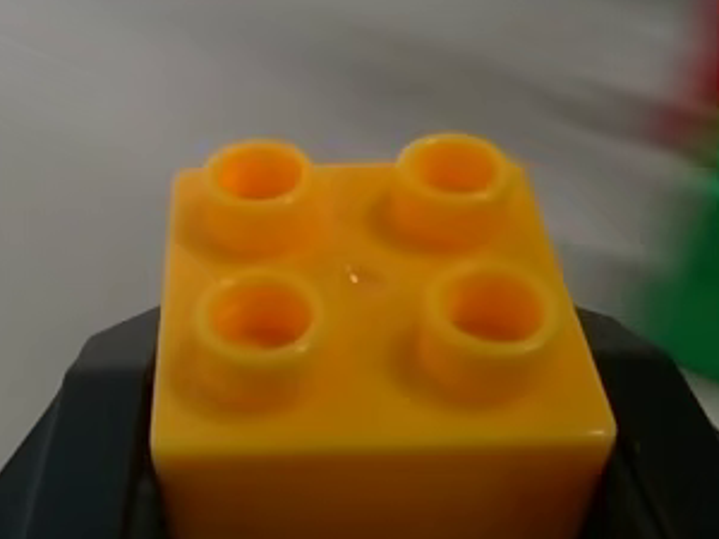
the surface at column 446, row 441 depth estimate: 66 mm.
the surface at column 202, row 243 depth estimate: 80 mm.
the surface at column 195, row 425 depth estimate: 66 mm.
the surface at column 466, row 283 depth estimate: 74 mm.
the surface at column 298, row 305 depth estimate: 72 mm.
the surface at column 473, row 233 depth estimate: 80 mm.
